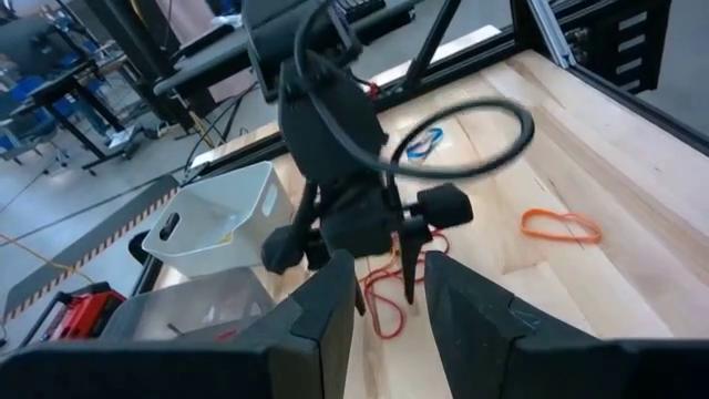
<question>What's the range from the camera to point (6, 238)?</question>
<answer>about 369.9 centimeters</answer>
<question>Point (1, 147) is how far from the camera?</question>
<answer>about 465.4 centimeters</answer>
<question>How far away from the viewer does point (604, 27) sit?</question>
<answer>about 62.0 centimeters</answer>
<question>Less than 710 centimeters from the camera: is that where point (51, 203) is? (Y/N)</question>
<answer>Y</answer>
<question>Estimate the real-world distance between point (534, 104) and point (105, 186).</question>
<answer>about 437.2 centimeters</answer>
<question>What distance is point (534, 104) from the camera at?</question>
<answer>about 52.2 centimeters</answer>
